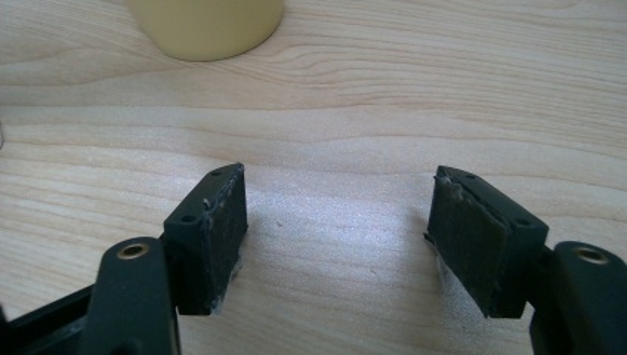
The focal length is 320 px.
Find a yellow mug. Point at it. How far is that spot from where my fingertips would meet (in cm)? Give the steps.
Where the fingertips would meet: at (338, 202), depth ≈ 11.2 cm
Yellow mug: at (201, 30), depth ≈ 12.8 cm
Ahead = object depth - fingertip depth = 12.8 - 11.2 = 1.6 cm
Right of the fingertips ≈ -5.3 cm
Down from the fingertips ≈ -6.8 cm
Distance = √(ahead² + right² + down²) = √(1.6² + (-5.3)² + (-6.8)²) = 8.8 cm
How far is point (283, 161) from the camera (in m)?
0.119
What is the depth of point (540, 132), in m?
0.127
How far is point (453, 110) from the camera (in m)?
0.132
